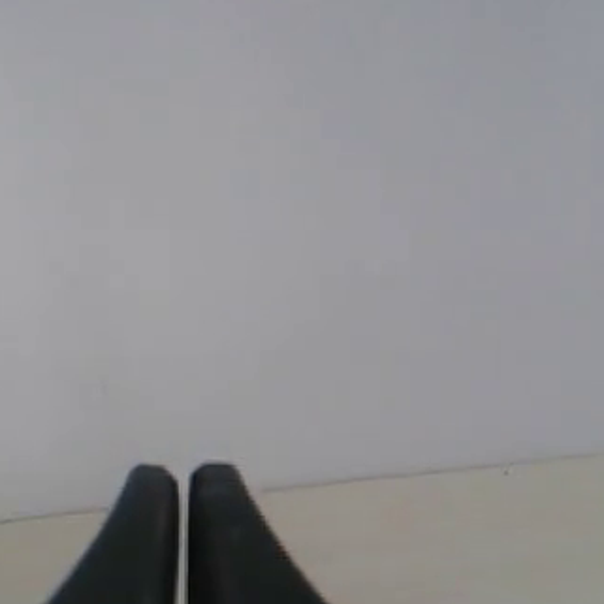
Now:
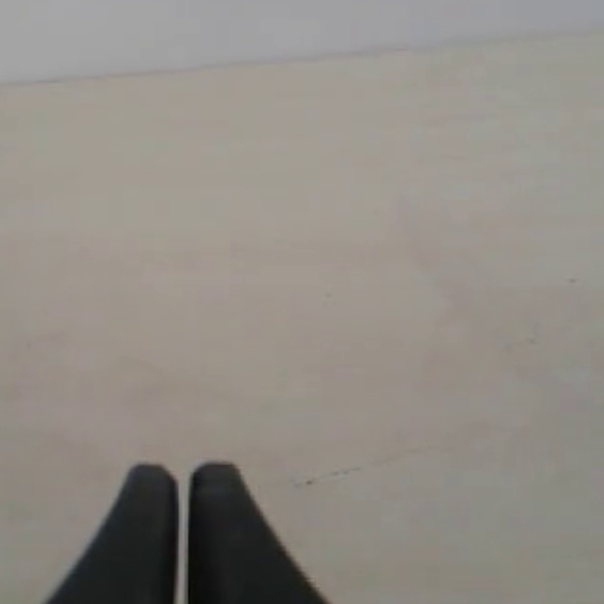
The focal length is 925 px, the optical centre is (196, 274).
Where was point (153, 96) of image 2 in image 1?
hidden
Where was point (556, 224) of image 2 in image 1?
out of view
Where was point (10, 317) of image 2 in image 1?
out of view
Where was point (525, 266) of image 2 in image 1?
out of view
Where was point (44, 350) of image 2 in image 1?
out of view
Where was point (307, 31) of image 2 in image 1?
[289, 478]
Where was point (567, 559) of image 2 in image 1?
out of view
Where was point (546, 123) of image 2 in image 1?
out of view
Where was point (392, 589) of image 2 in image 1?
out of view
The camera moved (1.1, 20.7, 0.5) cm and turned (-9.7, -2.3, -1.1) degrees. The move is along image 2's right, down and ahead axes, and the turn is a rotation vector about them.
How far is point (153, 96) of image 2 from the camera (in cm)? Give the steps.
Match in image 1: hidden, so can't triangulate
Depth by eye ≈ 65.1 cm
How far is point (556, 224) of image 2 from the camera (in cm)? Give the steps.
Match in image 1: out of view, so can't triangulate
Depth by eye ≈ 48.2 cm
